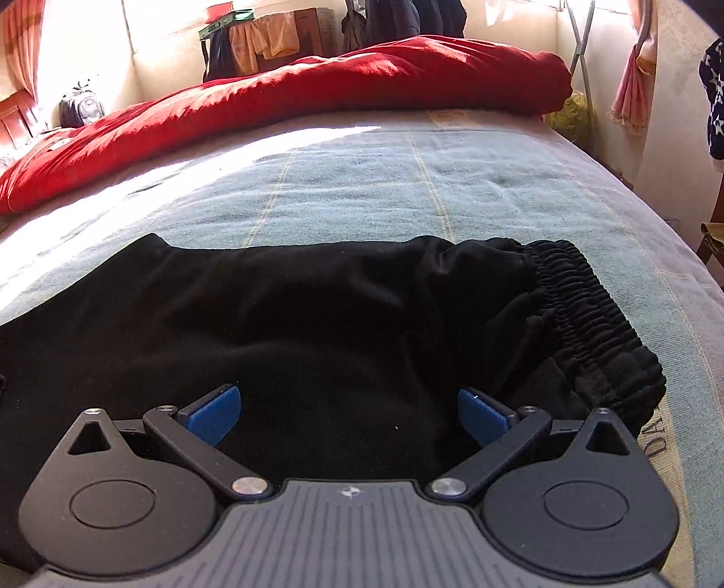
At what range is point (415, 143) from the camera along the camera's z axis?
1.343 ft

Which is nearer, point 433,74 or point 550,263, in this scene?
point 550,263

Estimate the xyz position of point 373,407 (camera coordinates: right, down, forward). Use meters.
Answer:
(0.009, 0.042, 0.144)

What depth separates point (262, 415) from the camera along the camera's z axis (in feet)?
0.490

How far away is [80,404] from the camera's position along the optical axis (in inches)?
6.11

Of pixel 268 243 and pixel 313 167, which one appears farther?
pixel 313 167

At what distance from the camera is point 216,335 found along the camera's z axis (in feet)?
0.605

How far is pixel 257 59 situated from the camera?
1326 mm

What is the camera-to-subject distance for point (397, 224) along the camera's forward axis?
0.265 m

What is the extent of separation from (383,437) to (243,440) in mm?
64

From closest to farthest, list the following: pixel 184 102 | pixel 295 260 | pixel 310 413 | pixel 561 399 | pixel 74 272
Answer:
1. pixel 561 399
2. pixel 310 413
3. pixel 295 260
4. pixel 74 272
5. pixel 184 102

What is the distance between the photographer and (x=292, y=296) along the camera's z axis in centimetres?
18.2

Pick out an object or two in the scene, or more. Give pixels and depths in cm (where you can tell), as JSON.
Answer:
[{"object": "elastic waistband", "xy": [583, 308], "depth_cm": 13.0}, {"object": "red quilt", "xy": [316, 94], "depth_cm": 53.5}, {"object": "window", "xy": [162, 16]}, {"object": "trousers", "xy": [316, 316], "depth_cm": 17.6}]

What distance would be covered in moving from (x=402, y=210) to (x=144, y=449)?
261 mm

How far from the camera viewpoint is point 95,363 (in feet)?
0.582

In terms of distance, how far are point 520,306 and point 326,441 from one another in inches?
4.15

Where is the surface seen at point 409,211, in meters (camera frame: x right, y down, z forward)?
(0.049, -0.086, 0.280)

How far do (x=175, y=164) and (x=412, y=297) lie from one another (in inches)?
21.55
